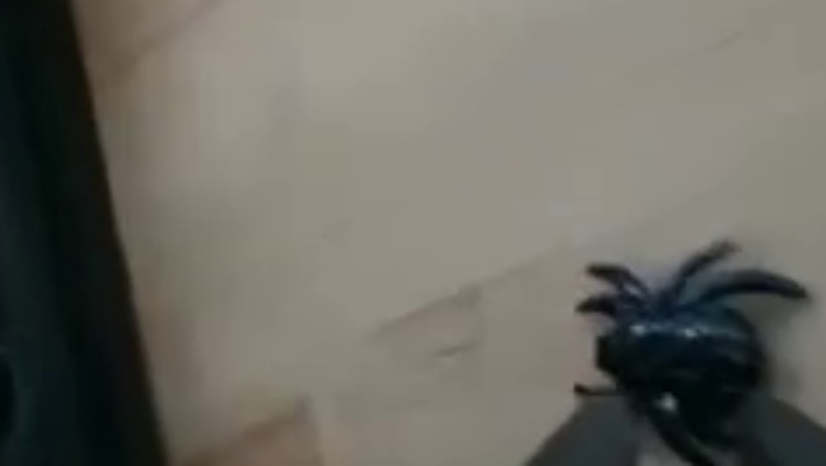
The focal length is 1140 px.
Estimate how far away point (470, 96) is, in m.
0.16
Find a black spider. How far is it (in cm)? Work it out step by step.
Pixel: (680, 324)
Edges: (595, 291), (767, 385)
Size in pixels = sqrt((767 - 595)**2 + (385 - 291)**2) = 196 px
Physical size ~ 2.6 cm
Depth = focal length * physical size / size in pixels = 1140 * 2.6 / 196 = 15.1 cm
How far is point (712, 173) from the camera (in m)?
0.14
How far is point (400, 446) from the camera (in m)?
0.17
